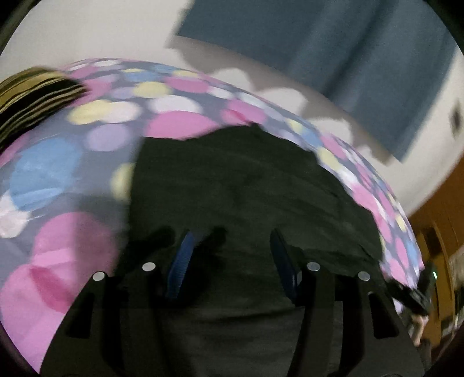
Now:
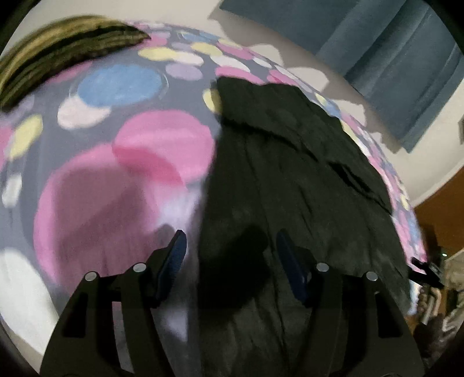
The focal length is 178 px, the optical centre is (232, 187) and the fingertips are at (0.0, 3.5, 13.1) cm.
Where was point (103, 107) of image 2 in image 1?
[25, 207]
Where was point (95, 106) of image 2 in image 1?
[19, 207]
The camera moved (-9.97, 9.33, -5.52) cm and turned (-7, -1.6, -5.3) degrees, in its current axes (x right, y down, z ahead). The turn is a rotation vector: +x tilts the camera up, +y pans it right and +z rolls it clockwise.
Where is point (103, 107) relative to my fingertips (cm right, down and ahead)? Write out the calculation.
Match in image 1: (25, 207)
Lens distortion: too large to triangulate
Depth by eye ≈ 16.7 cm
Right of the camera ≈ -16.6 cm
Down from the camera ≈ -10.3 cm
From the fingertips = (right, down, depth) - fingertips = (-16.6, -10.3, 16.7) - (0.0, 3.5, 13.1) = (-16.6, -13.8, 3.6) cm
Between the fingers? no
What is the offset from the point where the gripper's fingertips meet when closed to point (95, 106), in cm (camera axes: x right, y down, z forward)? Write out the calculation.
Match in image 1: (19, 207)
Lens distortion: too large to triangulate
Depth by eye ≈ 16.2 cm
Right of the camera ≈ -17.8 cm
Down from the camera ≈ -10.5 cm
From the fingertips = (right, down, depth) - fingertips = (-17.8, -10.5, 16.2) - (0.0, 3.5, 13.1) = (-17.8, -14.0, 3.1) cm
Between the fingers? no
